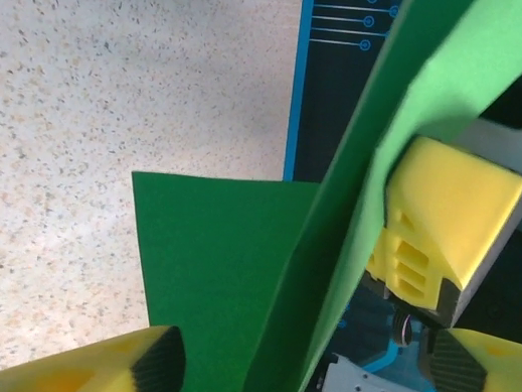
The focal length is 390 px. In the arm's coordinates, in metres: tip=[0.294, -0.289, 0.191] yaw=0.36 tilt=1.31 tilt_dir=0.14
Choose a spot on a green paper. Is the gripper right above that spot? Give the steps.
Green paper: at (475, 25)
Spot straight below the gripper: (306, 345)
Error right in the image ≈ 0.049 m
Error up in the image ≈ 0.061 m
Image right, in the arm's axes = (cos(yaw), sin(yaw)) = (cos(0.36), sin(0.36)) = (0.936, 0.352)
Image up, in the arm's axes = (-sin(yaw), cos(yaw)) = (-0.352, 0.936)
Move = error right × image right + error up × image up = 0.049 × (0.936, 0.352) + 0.061 × (-0.352, 0.936) = (0.024, 0.074) m
New position = tip + move = (0.294, -0.289) + (0.024, 0.074) = (0.318, -0.215) m
Distance to move = √(0.024² + 0.074²) = 0.078 m
Lined up (within 0.02 m)? 0.078 ≥ 0.02, so no
